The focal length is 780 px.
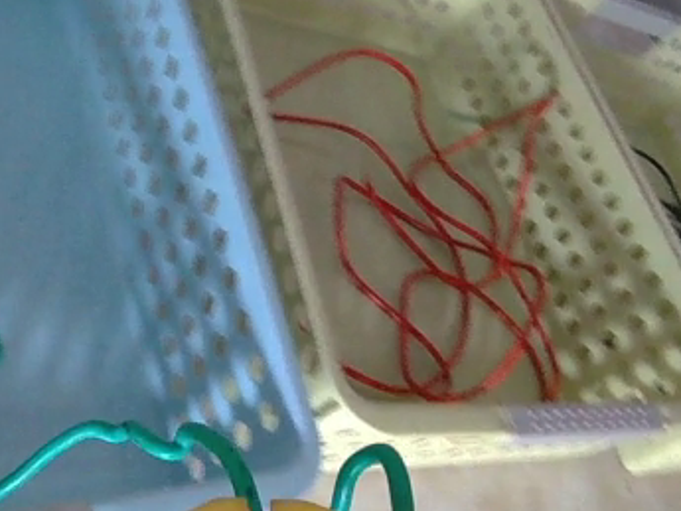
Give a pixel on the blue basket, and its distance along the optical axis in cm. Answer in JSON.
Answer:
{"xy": [170, 176], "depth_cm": 27.5}

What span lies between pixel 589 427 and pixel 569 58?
8.82 inches

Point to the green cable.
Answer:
(58, 442)

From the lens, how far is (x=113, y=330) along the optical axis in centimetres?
28.3

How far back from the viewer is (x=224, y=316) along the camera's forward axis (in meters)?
0.241

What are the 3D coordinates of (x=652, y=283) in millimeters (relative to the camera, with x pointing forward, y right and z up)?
(375, 143, -13)

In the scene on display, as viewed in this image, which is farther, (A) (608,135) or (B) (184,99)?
(A) (608,135)

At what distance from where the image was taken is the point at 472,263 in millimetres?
418

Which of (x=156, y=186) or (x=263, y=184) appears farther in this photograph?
(x=156, y=186)

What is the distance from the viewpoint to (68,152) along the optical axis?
1.032ft

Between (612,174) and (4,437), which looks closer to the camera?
(4,437)

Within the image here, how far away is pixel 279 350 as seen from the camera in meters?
0.218

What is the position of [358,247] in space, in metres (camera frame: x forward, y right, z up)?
(0.379, 0.008, 0.004)

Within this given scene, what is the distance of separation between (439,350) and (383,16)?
21.3 centimetres

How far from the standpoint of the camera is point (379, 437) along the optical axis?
8.86 inches

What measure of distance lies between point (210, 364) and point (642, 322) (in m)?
0.223

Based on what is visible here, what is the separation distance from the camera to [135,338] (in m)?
0.285

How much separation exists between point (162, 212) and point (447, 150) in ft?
0.713

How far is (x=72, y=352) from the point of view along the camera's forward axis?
269 millimetres
